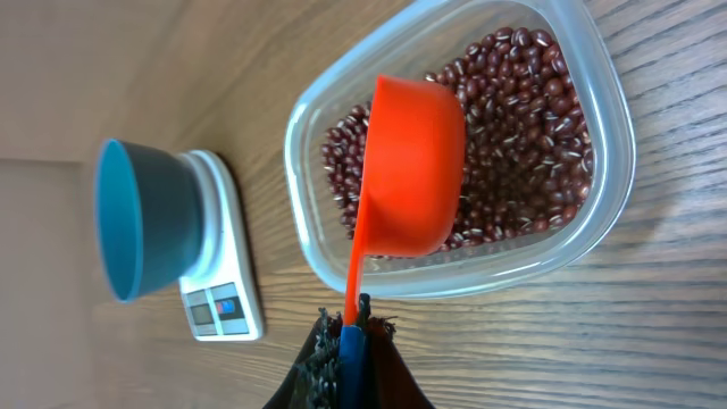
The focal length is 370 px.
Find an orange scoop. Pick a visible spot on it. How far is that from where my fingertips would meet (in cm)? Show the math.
Where the fingertips would meet: at (359, 338), depth ≈ 9.5 cm
Orange scoop: at (415, 136), depth ≈ 10.5 cm
Forward = object depth - fingertip depth = 10.5 - 9.5 = 1.0 cm
Right of the fingertips ≈ 1.6 cm
Down from the fingertips ≈ -5.4 cm
Distance = √(forward² + right² + down²) = √(1.0² + 1.6² + (-5.4)²) = 5.7 cm
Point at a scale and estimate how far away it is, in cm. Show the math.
Position in the image: (218, 282)
Opposite edges: (191, 151), (228, 340)
Span in the image = √((228 - 191)² + (340 - 151)²) = 193 px
Real span ≈ 21.2 cm
Depth = focal length · real span / span in the image = 370 · 21.2 / 193 = 40.6 cm
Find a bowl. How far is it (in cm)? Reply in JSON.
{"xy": [417, 41], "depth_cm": 16.0}
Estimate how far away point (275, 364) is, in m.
0.368
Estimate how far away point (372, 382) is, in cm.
6.6
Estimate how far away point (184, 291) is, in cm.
46.2
